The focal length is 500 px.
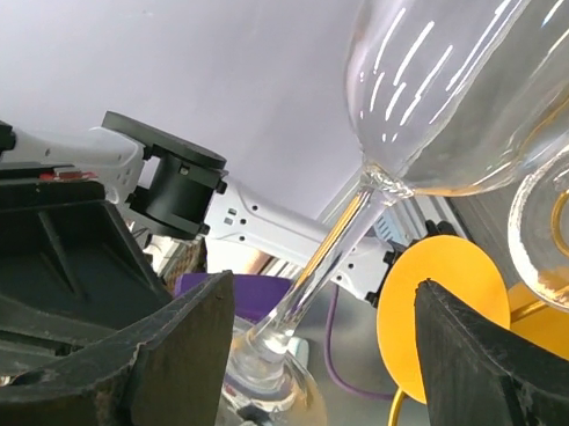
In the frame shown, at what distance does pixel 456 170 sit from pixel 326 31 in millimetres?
601

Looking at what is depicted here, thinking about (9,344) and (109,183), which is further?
(109,183)

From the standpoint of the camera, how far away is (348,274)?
513mm

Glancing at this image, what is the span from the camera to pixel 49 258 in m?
0.180

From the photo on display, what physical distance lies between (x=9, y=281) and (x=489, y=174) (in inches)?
5.77

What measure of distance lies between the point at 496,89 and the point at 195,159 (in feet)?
1.376

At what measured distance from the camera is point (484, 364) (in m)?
0.079

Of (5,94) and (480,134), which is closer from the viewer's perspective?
(480,134)

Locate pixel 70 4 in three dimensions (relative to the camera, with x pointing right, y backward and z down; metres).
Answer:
(-0.243, -0.601, -0.238)

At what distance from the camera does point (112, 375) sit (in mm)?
75

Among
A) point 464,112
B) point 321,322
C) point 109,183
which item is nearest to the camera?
point 464,112

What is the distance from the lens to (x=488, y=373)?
0.249 feet

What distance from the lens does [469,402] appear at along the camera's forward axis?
85 mm

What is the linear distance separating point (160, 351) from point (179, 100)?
0.658 metres

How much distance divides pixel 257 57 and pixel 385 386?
481mm

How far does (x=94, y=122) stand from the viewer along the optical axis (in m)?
0.712

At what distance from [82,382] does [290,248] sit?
45.7 centimetres

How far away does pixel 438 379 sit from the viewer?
0.361 ft

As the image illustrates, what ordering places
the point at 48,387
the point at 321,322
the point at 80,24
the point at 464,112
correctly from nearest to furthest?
the point at 48,387, the point at 464,112, the point at 80,24, the point at 321,322

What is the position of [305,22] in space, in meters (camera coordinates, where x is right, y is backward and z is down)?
(0.029, -0.659, -0.248)

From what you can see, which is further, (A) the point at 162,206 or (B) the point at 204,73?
(B) the point at 204,73

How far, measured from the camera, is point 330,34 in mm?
677

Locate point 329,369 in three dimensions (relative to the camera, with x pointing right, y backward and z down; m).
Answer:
(0.073, -0.781, 0.248)
